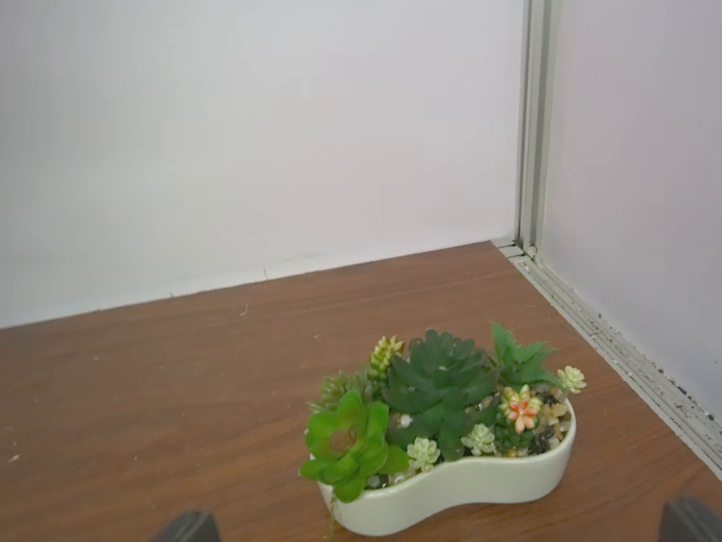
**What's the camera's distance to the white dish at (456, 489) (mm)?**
around 256 millimetres

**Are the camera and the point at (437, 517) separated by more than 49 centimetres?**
no

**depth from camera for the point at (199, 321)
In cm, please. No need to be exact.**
around 51 centimetres

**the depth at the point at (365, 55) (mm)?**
around 506 millimetres

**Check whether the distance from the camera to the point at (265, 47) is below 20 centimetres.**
no

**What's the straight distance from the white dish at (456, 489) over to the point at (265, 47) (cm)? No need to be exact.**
around 43 centimetres

